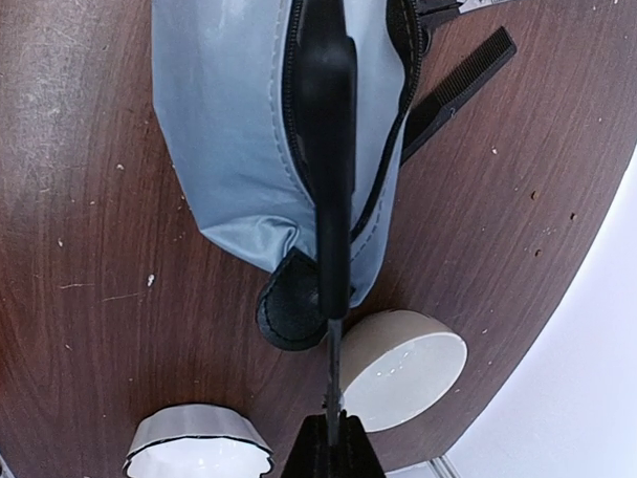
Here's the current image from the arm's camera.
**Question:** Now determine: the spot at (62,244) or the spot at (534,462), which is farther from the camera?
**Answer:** It's the spot at (534,462).

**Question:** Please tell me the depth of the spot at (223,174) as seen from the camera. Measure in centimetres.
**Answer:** Approximately 10.8cm.

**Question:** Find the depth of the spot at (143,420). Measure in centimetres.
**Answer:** The camera is 27.0cm from the spot at (143,420).

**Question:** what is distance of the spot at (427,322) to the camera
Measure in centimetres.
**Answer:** Estimated at 24.9cm.

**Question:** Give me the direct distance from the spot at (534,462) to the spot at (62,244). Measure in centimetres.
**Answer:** It comes to 68.4cm.

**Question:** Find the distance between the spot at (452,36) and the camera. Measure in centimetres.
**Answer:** Estimated at 20.0cm.

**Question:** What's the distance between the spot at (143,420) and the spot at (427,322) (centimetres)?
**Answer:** Roughly 26.5cm.

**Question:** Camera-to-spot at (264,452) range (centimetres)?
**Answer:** 27.3cm or so.

